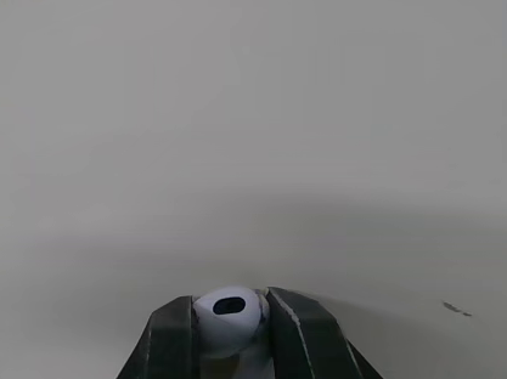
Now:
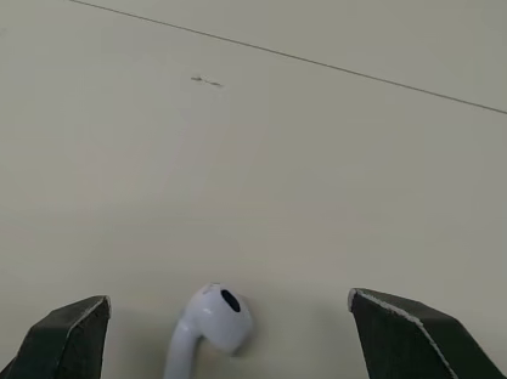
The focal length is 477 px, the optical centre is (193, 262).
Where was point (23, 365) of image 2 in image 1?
on the gripper
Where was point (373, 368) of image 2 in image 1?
on the gripper
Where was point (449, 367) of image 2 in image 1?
on the gripper
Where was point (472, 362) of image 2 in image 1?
on the gripper
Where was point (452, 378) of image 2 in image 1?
on the gripper
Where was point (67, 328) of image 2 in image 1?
on the gripper
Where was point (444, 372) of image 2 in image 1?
on the gripper
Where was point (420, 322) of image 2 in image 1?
on the gripper
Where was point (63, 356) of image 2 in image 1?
on the gripper
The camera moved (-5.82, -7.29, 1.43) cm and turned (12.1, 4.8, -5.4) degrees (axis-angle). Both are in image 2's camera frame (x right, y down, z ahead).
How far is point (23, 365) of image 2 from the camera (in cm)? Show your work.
Match in image 1: it moves with the camera, so can't triangulate
Estimated depth: about 6.8 cm
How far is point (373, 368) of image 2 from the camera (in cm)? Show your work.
Match in image 1: it moves with the camera, so can't triangulate
Estimated depth: about 9.0 cm
